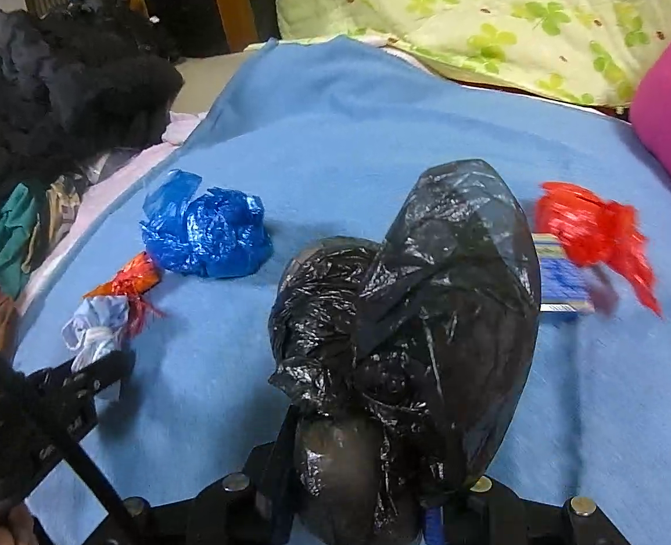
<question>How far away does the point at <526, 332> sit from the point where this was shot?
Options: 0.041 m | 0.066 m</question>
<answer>0.066 m</answer>
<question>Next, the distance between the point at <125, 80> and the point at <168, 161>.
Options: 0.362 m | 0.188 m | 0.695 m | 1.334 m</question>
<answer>0.188 m</answer>
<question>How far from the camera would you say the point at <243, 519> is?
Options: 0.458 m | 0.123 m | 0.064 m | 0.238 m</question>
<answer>0.064 m</answer>
